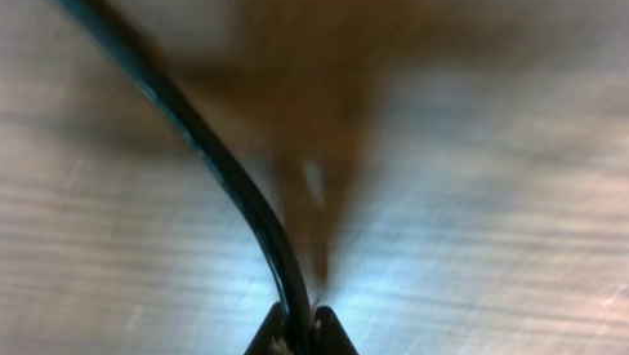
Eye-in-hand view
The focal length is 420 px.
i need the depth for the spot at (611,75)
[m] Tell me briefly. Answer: Close to 0.072 m.
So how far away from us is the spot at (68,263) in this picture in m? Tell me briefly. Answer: It's roughly 0.101 m from the lens.
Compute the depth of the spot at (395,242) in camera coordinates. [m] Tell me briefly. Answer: It's about 0.094 m away.
